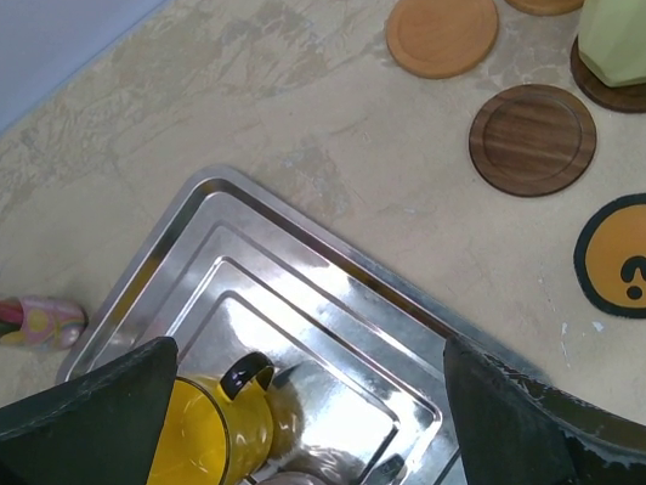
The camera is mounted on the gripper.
**Question:** Picture-wise, is the orange-brown coaster near (443, 23) up or down from the yellow mug?
**Answer:** Up

**Question:** Does the straight-line distance between the gripper's fingertips and the dark brown coaster near (532, 135) exceed 0.1 m? True or false?
**Answer:** True

**Question:** Which side of the image would the tray near (233, 275) move toward on its way to the orange-brown coaster near (443, 23), the left or the right?
**Answer:** Right

**Question:** Against the yellow mug, is the orange-brown coaster near (443, 23) positioned right or left in this shot?
**Answer:** Right

**Question:** Moving the tray near (233, 275) toward the yellow mug: up or down, as seen in the picture?
**Answer:** Down

**Question:** Would the fingertips undershoot the yellow mug if the gripper advanced 0.1 m? True or false?
**Answer:** False

